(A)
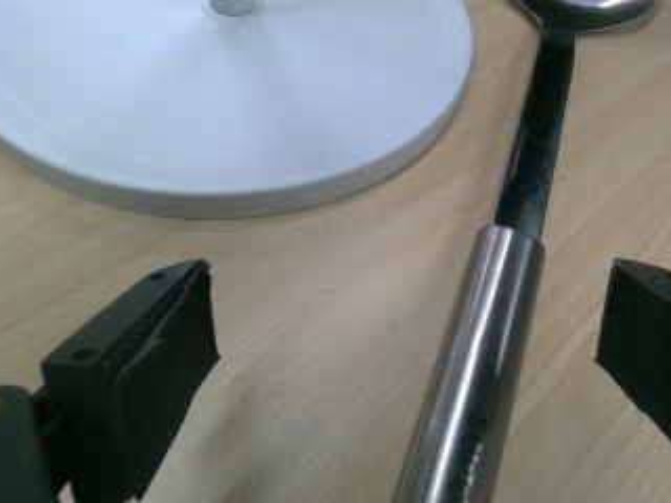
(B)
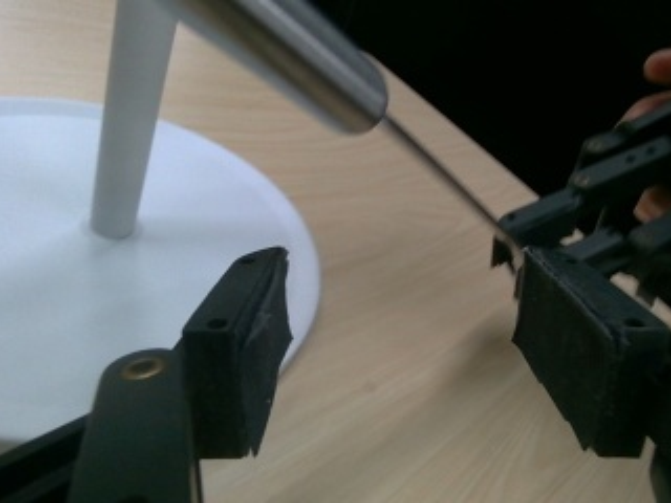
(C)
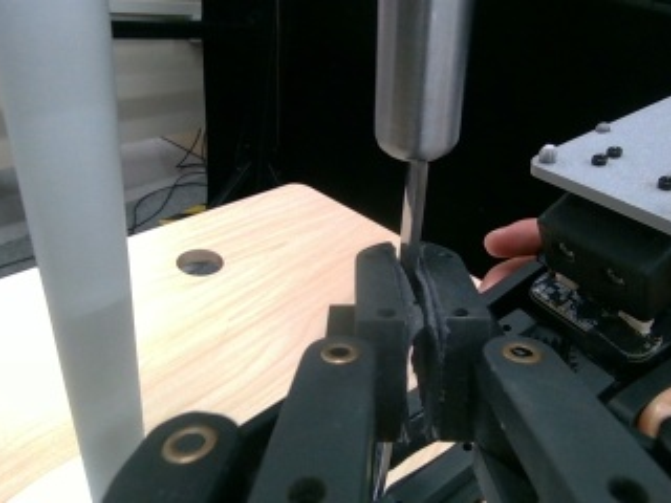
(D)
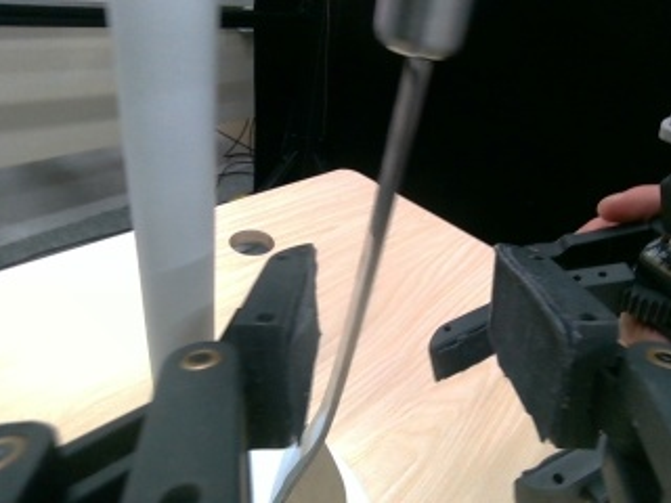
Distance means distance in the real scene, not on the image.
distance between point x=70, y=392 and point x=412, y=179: 1123 millimetres
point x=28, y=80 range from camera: 1243 millimetres
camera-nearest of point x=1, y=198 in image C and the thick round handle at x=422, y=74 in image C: the thick round handle at x=422, y=74 in image C
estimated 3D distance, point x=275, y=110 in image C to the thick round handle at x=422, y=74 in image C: 1448 millimetres
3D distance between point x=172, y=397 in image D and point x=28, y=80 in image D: 1496 millimetres
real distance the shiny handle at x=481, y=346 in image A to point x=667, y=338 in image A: 56 millimetres
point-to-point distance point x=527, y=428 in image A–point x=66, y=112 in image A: 178 millimetres
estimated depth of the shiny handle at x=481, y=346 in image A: 126 millimetres
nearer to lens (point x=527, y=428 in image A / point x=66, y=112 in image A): point x=527, y=428 in image A
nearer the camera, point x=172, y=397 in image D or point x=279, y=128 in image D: point x=172, y=397 in image D
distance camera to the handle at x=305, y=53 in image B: 73 millimetres
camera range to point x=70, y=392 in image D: 336 millimetres
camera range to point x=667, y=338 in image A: 73 millimetres
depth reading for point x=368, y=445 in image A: 120 millimetres
